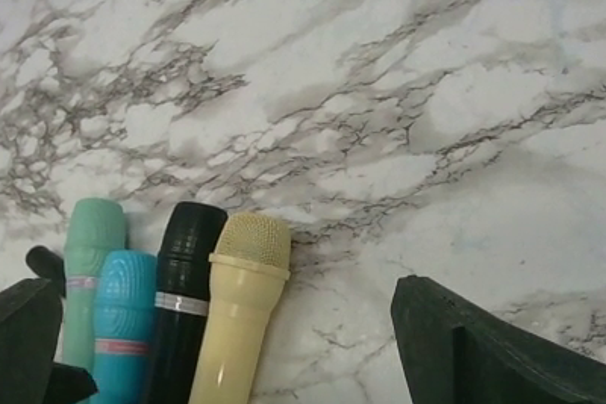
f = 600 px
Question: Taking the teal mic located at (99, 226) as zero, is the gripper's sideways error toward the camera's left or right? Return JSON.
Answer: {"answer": "right"}

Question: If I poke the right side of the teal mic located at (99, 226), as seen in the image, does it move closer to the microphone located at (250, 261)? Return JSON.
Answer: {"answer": "no"}

